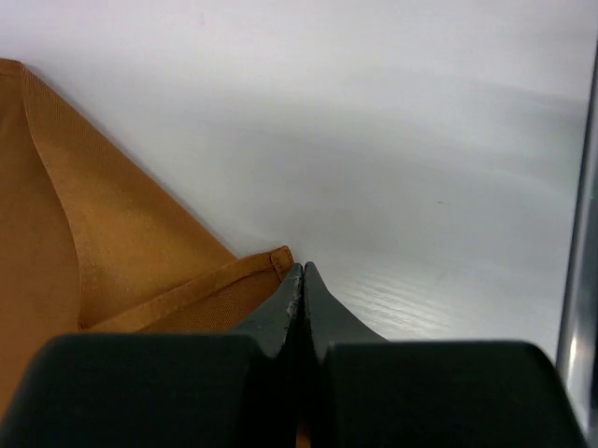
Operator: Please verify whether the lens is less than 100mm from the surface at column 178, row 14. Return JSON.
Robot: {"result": false}
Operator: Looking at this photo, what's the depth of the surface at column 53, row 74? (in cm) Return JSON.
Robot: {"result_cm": 19.0}
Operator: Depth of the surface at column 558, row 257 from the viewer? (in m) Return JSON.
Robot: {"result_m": 0.150}
